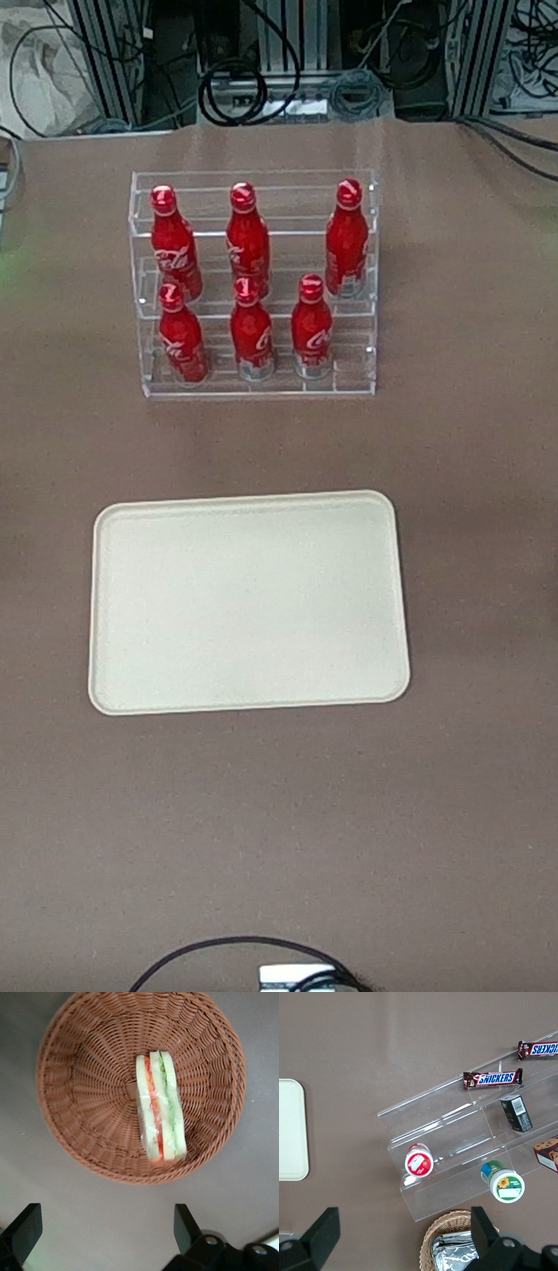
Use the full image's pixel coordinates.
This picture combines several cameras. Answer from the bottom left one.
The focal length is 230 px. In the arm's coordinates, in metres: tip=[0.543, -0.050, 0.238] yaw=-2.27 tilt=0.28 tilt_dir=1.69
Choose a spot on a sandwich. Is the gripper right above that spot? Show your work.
Sandwich: at (160, 1108)
Going straight down, the gripper lands at: (139, 1129)
Gap right in the picture ≈ 0.030 m
Gap up in the picture ≈ 0.038 m
Picture right, in the arm's axes = (cos(yaw), sin(yaw)) = (cos(-2.27), sin(-2.27)) = (-0.644, -0.765)
Picture up, in the arm's axes = (-sin(yaw), cos(yaw)) = (0.765, -0.644)
Move = gap right × picture right + gap up × picture up = 0.030 × (-0.644, -0.765) + 0.038 × (0.765, -0.644) = (0.010, -0.047) m
New position = tip + move = (0.543, -0.050) + (0.010, -0.047) = (0.553, -0.097) m
Distance to move = √(0.010² + (-0.047)²) = 0.048 m
Lined up (within 0.02 m)? 0.048 ≥ 0.02, so no
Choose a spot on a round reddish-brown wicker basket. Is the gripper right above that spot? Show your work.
Round reddish-brown wicker basket: at (64, 1102)
Going straight down, the gripper lands at: (139, 1129)
Gap right in the picture ≈ -0.130 m
Gap up in the picture ≈ 0.024 m
Picture right, in the arm's axes = (cos(yaw), sin(yaw)) = (cos(-2.27), sin(-2.27)) = (-0.644, -0.765)
Picture up, in the arm's axes = (-sin(yaw), cos(yaw)) = (0.765, -0.644)
Move = gap right × picture right + gap up × picture up = -0.130 × (-0.644, -0.765) + 0.024 × (0.765, -0.644) = (0.102, 0.084) m
New position = tip + move = (0.543, -0.050) + (0.102, 0.084) = (0.645, 0.034) m
Distance to move = √(0.102² + 0.084²) = 0.132 m
Lined up (within 0.02 m)? 0.132 ≥ 0.02, so no
